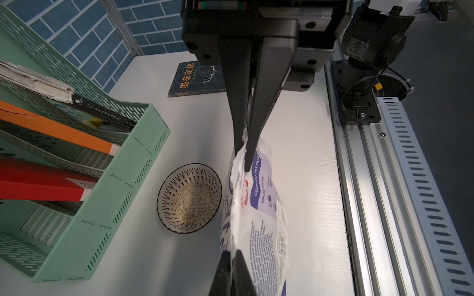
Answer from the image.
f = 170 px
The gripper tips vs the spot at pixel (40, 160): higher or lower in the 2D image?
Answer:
lower
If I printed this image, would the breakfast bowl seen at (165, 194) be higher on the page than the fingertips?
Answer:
yes
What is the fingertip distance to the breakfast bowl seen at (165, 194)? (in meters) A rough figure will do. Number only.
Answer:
0.23
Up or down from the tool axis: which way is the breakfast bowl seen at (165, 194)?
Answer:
down
